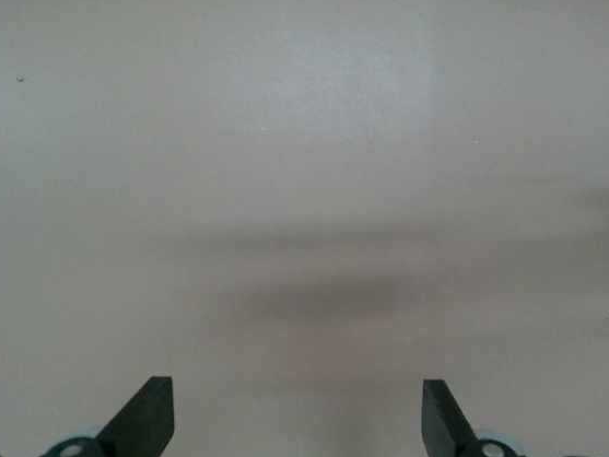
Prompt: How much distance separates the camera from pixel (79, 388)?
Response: 648mm

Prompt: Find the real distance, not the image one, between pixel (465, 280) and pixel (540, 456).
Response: 315mm

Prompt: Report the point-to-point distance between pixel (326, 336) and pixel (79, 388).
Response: 381mm

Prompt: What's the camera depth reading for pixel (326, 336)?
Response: 606mm

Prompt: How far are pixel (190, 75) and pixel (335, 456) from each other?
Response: 586mm

